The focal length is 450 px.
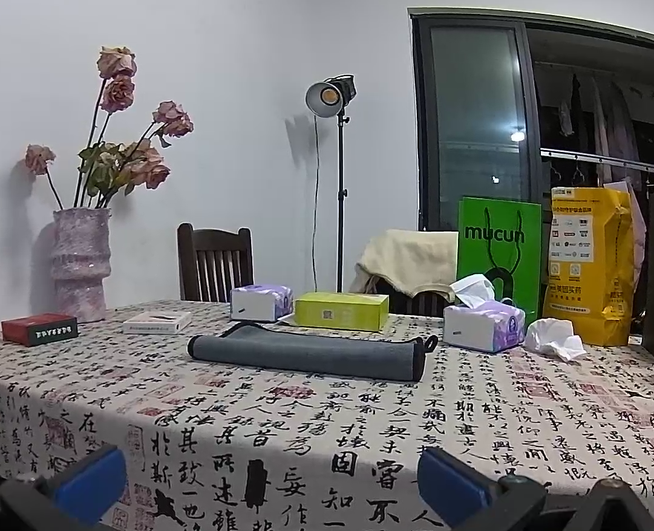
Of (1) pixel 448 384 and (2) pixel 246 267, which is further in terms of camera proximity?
(2) pixel 246 267

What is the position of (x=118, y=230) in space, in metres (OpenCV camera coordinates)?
(-0.545, -0.107, 1.104)

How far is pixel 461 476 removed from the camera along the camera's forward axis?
0.100 m

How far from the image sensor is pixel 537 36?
2321 millimetres

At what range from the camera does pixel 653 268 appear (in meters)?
0.762

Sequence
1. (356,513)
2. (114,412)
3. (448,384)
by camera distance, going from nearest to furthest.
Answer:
(356,513) → (114,412) → (448,384)

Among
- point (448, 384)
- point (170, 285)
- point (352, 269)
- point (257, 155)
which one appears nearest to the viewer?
point (448, 384)

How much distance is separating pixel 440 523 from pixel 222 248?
139.5 centimetres

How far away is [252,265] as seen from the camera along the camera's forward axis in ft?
6.059

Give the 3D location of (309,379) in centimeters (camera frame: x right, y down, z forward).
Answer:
(-1.9, 12.9, 49.8)

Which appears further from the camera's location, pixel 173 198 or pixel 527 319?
pixel 173 198

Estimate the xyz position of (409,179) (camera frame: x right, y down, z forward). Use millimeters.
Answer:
(443, -466, 2370)

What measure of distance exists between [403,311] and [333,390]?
4.518ft

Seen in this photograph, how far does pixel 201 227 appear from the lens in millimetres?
1492

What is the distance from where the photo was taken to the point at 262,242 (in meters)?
1.928

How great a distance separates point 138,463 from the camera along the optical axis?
0.348m

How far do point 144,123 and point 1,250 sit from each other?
1.965 ft

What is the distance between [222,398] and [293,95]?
212.1 centimetres

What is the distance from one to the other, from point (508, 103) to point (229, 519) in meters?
2.565

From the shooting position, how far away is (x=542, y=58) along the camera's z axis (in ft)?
10.032

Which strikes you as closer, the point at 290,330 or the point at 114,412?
the point at 114,412

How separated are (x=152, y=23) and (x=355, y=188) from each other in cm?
144.1

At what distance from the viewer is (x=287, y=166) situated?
7.208 feet
